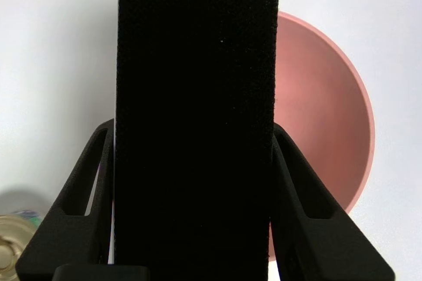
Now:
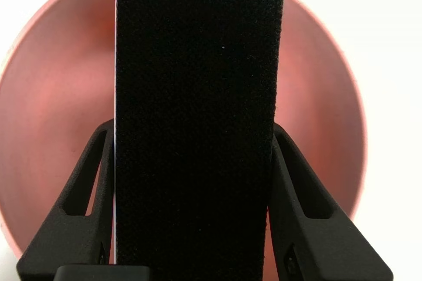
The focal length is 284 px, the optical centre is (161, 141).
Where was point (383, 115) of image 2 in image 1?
[375, 113]
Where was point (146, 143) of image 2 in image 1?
moved
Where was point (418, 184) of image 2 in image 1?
[398, 166]
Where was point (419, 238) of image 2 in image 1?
[397, 206]
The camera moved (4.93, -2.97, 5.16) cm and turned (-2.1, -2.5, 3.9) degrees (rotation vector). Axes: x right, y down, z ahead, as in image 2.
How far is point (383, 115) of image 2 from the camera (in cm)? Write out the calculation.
Same point in image 1: (375, 113)
Lens distortion: small
Corrected for the turn = (375, 113) rotated by (2.1, 2.5, -3.9) degrees = (393, 86)
Parallax in y = 86 - 115 = -29 px
Pixels from centre = 86 - 141 = -55 px
Depth = (focal length · move down - pixels from centre · move ahead) / parallax = (284 · (-2.97) - (-55) · 5.16) / (-29) = (-843.48 - (-283.8)) / (-29) = -559.68 / (-29) = 19.3 cm
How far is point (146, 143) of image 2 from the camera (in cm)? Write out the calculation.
Same point in image 1: it moved, so can't triangulate
Depth by eye ≈ 9.8 cm
